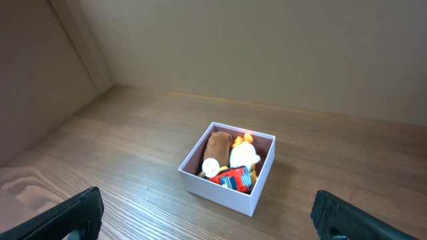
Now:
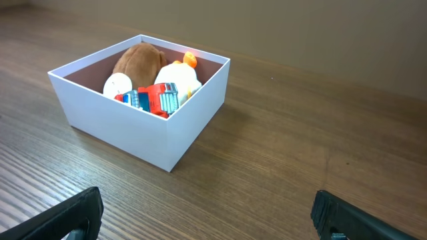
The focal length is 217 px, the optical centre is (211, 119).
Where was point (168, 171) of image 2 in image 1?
[250, 216]
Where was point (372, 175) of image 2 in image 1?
[384, 206]
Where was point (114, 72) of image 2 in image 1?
[206, 156]
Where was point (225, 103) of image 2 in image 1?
[275, 159]
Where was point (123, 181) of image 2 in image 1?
[227, 225]
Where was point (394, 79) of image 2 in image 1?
[409, 115]
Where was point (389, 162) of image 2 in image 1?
[399, 195]
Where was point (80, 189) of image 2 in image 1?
[207, 231]
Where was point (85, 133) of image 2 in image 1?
[196, 195]
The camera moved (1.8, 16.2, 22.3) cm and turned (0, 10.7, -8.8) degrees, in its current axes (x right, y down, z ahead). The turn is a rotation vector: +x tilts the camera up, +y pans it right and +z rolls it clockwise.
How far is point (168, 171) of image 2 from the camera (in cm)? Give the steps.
In image 1: (250, 216)
Lens distortion: small
Without the rotation = (250, 216) rotated by (0, -10.7, 8.8) degrees = (194, 217)
Shift in y = 217 − 171 = 46 px
Pixels from centre = 217 − 119 = 98 px
Depth = (focal length × move down − pixels from centre × move ahead) / shift = (217 × 16.2 − 98 × 22.3) / 46 = (3515.4 − 2185.4) / 46 = 1330 / 46 = 28.9 cm
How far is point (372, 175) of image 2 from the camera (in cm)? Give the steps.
In image 1: (384, 206)
Lens distortion: small
Without the rotation = (384, 206) rotated by (0, -10.7, 8.8) degrees = (313, 216)
Shift in x = 313 − 372 = -59 px
Pixels from centre = 313 − 211 = 102 px
Depth = (focal length × move right − pixels from centre × move ahead) / shift = (217 × 1.8 − 102 × 22.3) / (-59) = (390.6 − 2274.6) / (-59) = -1884 / (-59) = 31.9 cm
